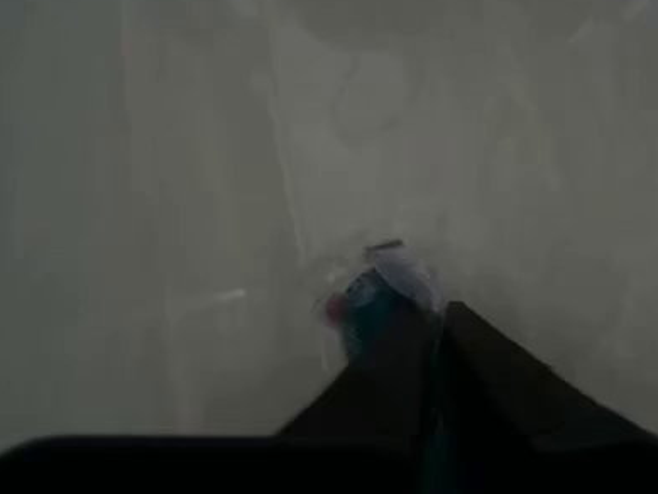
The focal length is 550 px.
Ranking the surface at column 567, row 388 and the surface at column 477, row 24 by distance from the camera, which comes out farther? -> The surface at column 477, row 24.
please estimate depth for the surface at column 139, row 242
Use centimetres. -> ~13.1 cm.
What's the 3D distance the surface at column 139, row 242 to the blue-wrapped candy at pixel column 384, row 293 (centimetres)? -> ~5.8 cm.
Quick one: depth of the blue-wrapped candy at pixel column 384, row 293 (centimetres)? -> ~11.6 cm.
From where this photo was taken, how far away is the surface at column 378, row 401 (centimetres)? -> ~6.6 cm.
